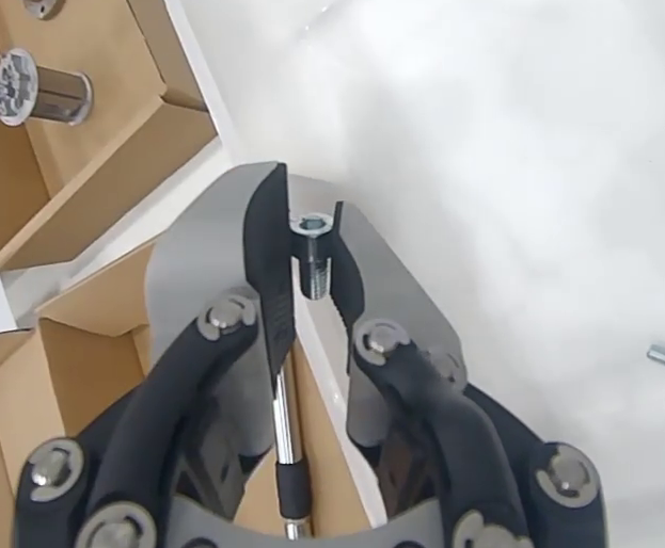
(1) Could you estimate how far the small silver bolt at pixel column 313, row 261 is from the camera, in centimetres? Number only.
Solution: 13.0
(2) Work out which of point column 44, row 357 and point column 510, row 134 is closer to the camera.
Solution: point column 510, row 134
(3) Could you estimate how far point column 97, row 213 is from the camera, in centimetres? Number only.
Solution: 35.3
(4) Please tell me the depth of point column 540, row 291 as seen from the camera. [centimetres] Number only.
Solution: 25.9
